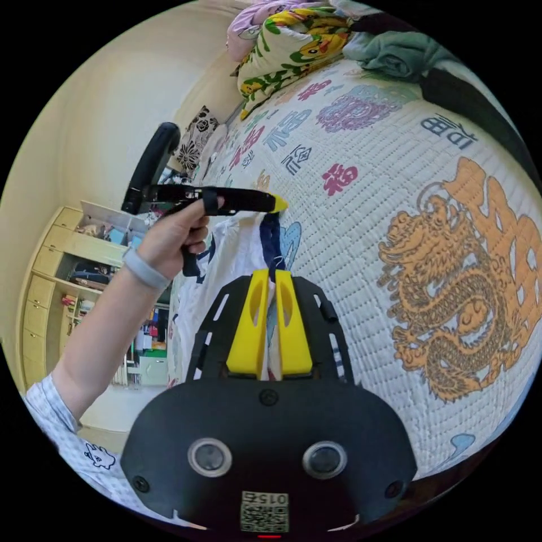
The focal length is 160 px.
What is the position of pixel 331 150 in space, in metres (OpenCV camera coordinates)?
(0.071, -0.149, 0.147)

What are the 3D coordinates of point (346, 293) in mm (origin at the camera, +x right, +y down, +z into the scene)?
(57, 14, 114)

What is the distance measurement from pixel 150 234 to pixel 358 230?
0.677 ft

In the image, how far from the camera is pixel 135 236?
186.5 centimetres

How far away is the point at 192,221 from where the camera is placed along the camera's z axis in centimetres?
15.1

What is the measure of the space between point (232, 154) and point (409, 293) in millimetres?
659

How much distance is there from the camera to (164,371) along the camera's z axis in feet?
4.647

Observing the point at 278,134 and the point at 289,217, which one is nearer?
the point at 289,217

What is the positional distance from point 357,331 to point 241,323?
0.082m

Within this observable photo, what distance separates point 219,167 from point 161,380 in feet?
7.016

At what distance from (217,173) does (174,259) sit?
61.5 cm

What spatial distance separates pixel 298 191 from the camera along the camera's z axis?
17.6 centimetres

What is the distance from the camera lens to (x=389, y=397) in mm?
68

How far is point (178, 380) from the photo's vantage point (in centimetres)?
42.7

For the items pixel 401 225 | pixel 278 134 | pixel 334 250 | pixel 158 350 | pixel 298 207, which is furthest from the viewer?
pixel 158 350

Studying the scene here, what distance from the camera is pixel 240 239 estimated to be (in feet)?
0.821

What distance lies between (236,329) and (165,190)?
0.165 m

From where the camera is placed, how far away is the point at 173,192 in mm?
139

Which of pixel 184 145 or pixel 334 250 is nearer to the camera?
pixel 334 250

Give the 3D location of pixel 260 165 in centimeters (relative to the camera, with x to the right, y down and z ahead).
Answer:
(-2.3, -21.8, 27.1)

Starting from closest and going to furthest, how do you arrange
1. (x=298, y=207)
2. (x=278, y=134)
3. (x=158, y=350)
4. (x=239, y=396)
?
(x=239, y=396) → (x=298, y=207) → (x=278, y=134) → (x=158, y=350)

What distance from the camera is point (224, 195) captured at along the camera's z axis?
0.158 metres

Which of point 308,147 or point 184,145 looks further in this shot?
point 184,145
